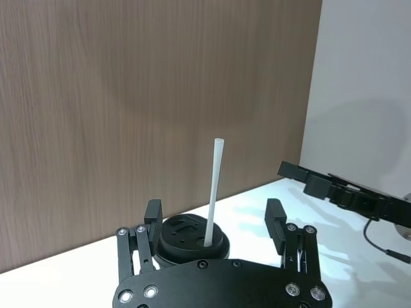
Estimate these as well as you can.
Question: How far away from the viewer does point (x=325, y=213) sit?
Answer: The distance between the lens and point (x=325, y=213) is 0.625 m.

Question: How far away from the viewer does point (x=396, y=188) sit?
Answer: The distance between the lens and point (x=396, y=188) is 0.633 m.

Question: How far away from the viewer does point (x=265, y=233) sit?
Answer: The distance between the lens and point (x=265, y=233) is 0.492 m.

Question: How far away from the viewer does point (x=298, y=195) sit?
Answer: The distance between the lens and point (x=298, y=195) is 0.709 m.

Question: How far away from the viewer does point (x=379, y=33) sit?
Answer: The distance between the lens and point (x=379, y=33) is 0.586 m.

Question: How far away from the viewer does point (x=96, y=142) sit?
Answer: The distance between the lens and point (x=96, y=142) is 0.390 m.

